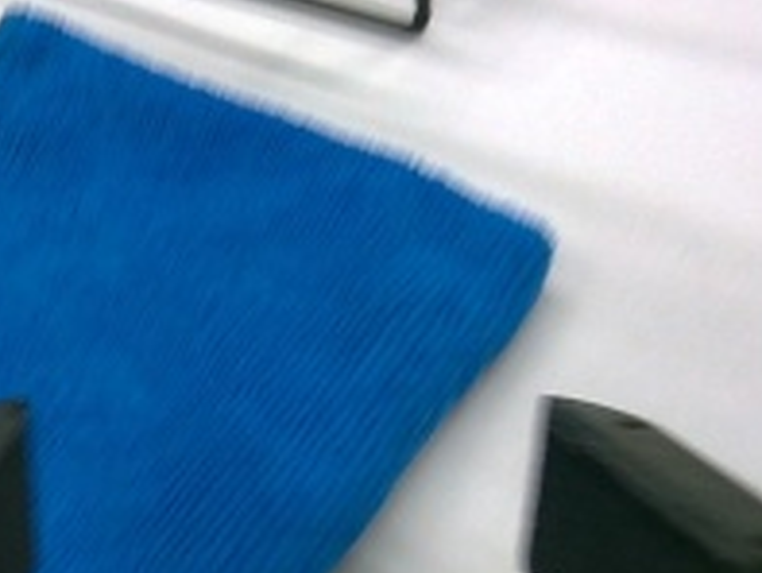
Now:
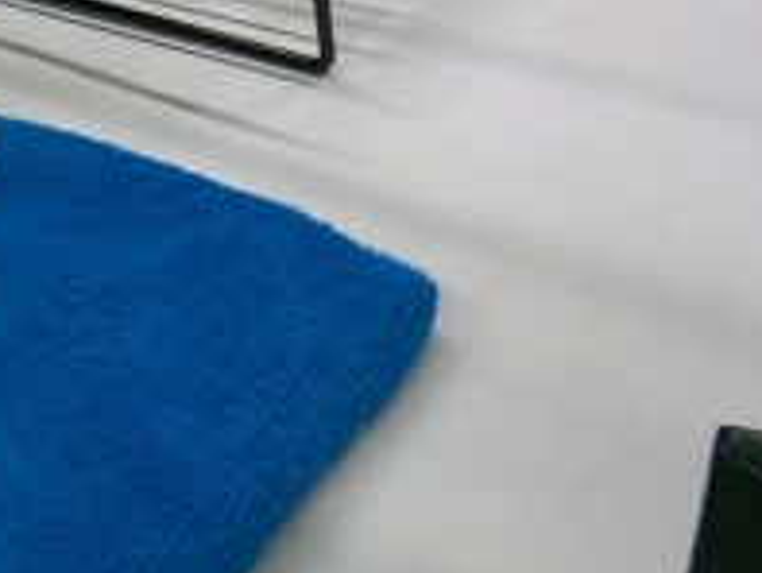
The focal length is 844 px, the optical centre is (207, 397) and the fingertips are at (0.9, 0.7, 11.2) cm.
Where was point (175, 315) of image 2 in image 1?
[296, 260]
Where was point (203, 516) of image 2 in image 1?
[348, 447]
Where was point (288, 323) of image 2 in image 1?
[412, 268]
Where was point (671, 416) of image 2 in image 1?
out of view
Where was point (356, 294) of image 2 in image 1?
[478, 240]
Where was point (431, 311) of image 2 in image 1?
[550, 259]
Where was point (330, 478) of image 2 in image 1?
[457, 415]
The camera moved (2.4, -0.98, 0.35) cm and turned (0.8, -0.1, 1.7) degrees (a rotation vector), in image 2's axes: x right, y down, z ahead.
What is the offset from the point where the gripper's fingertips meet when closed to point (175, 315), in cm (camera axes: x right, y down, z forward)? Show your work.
In image 1: (296, 260)
Lens distortion: small
Without the rotation = (296, 260) rotated by (-0.8, 0.1, -1.7) degrees = (293, 269)
Disparity in x = 293 - 175 = 118 px
Pixels from centre = 293 - 207 = 86 px
Depth = (focal length * move right - pixels from centre * move ahead) / disparity = (844 * 2.4 - 86 * 0.35) / 118 = (2025.6 - 30.1) / 118 = 1995.5 / 118 = 16.9 cm
Right of the camera = (x - centre x) * depth / focal length = (175 - 207) * 16.9 / 844 = -0.6 cm
Down from the camera = (y - centre y) * depth / focal length = (315 - 397) * 16.9 / 844 = -1.6 cm
From the fingertips = (right, down, depth) - fingertips = (-0.6, -1.6, 16.9) - (0.9, 0.7, 11.2) = (-1.5, -2.3, 5.7) cm
Is that point where the fingertips would close? no
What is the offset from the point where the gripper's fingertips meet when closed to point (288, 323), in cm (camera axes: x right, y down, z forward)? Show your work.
In image 1: (412, 268)
Lens distortion: small
Without the rotation = (412, 268) rotated by (-0.8, 0.1, -1.7) degrees = (409, 274)
Disparity in x = 409 - 288 = 121 px
Pixels from centre = 409 - 207 = 202 px
Depth = (focal length * move right - pixels from centre * move ahead) / disparity = (844 * 2.4 - 202 * 0.35) / 121 = (2025.6 - 70.7) / 121 = 1954.9 / 121 = 16.2 cm
Right of the camera = (x - centre x) * depth / focal length = (288 - 207) * 16.2 / 844 = 1.6 cm
Down from the camera = (y - centre y) * depth / focal length = (323 - 397) * 16.2 / 844 = -1.4 cm
From the fingertips = (right, down, depth) - fingertips = (1.6, -1.4, 16.2) - (0.9, 0.7, 11.2) = (0.7, -2.1, 5.0) cm
Is that point where the fingertips would close? no
